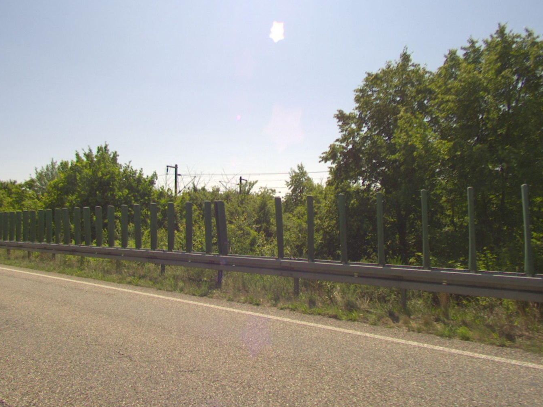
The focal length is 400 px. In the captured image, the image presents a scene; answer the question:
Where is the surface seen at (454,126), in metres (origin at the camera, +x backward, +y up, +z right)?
(-12.89, 2.23, 5.42)

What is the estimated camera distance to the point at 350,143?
46.2 ft

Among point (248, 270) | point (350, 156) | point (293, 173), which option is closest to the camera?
point (248, 270)

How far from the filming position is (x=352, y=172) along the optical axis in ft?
47.2

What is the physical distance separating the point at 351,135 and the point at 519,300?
8566mm

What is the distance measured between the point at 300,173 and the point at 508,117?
16.0 metres

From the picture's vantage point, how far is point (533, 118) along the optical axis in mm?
10827

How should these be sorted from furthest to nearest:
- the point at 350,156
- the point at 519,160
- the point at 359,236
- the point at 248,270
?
the point at 359,236 > the point at 350,156 > the point at 519,160 > the point at 248,270

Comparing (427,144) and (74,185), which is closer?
(427,144)

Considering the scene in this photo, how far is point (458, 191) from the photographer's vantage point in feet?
40.7

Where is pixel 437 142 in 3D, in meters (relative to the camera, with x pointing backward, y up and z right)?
(-10.64, 1.48, 4.09)

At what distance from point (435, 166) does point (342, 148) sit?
2914 millimetres

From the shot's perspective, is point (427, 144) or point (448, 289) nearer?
point (448, 289)

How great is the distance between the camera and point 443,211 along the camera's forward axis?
1282 centimetres

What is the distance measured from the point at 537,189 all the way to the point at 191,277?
10514 millimetres

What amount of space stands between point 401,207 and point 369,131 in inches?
140

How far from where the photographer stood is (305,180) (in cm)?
2611

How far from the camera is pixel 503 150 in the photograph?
10377 mm

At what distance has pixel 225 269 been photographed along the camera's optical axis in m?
8.42

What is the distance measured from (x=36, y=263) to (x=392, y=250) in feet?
40.2

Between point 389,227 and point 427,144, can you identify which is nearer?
point 427,144

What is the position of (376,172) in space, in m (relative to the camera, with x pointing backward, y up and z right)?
(-15.43, 1.09, 3.81)

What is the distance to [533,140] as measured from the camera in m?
10.8
